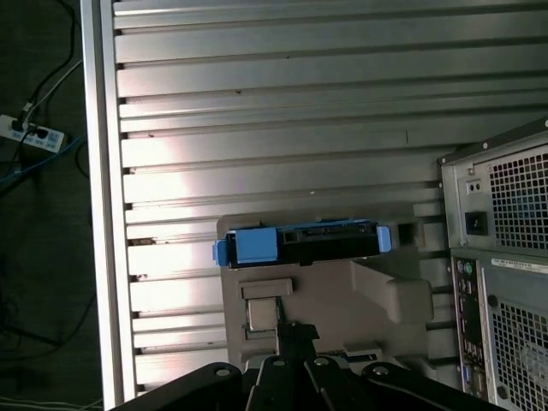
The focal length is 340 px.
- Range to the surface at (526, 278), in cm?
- I'd estimate 26.2 cm.
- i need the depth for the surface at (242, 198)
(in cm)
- It's 38.0 cm away.
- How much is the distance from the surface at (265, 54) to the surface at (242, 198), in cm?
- Around 16.7 cm.
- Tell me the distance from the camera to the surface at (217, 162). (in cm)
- I'd estimate 38.3 cm.
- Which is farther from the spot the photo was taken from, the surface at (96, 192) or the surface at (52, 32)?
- I think the surface at (52, 32).
